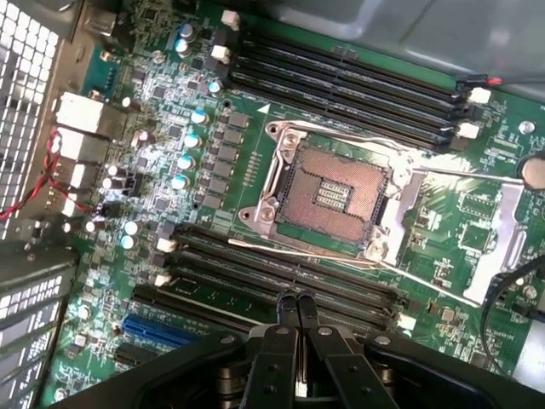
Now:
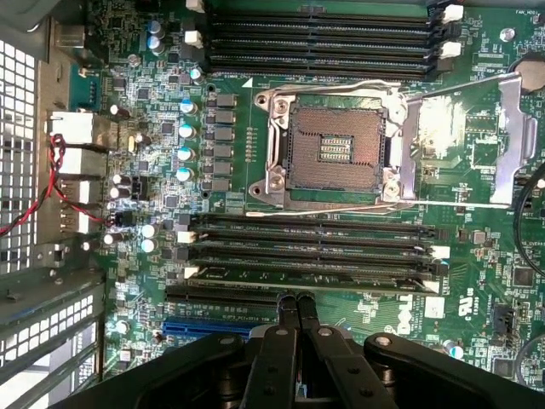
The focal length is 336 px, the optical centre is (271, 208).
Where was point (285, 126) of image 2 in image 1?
[289, 160]
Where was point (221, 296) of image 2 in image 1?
[187, 309]
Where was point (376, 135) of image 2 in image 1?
[375, 192]
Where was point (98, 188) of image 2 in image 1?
[92, 173]
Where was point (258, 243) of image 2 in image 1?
[235, 266]
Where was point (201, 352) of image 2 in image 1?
on the gripper
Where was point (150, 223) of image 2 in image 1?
[135, 220]
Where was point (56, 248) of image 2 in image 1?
[36, 225]
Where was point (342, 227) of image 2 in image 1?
[319, 272]
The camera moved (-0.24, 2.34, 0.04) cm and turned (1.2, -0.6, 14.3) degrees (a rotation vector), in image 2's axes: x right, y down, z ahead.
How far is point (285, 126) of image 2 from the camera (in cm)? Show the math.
Match in image 1: (289, 160)
Lens distortion: small
Corrected for the turn = (289, 160) rotated by (-1.2, 0.6, -14.3) degrees = (281, 164)
Shift in y = 164 - 126 = 38 px
Pixels from centre = 164 - 208 = -44 px
Depth = (focal length * move down - pixels from centre * move ahead) / shift = (336 * 2.34 - (-44) * 0.04) / 38 = (786.24 - (-1.76)) / 38 = 788 / 38 = 20.7 cm
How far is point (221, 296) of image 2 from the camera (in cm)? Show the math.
Match in image 1: (187, 309)
Lens distortion: small
Corrected for the turn = (187, 309) rotated by (-1.2, 0.6, -14.3) degrees = (219, 334)
Shift in y = 334 - 296 = 38 px
Pixels from centre = 334 - 208 = 126 px
Depth = (focal length * move down - pixels from centre * move ahead) / shift = (336 * 2.34 - 126 * 0.04) / 38 = (786.24 - 5.04) / 38 = 781.2 / 38 = 20.6 cm
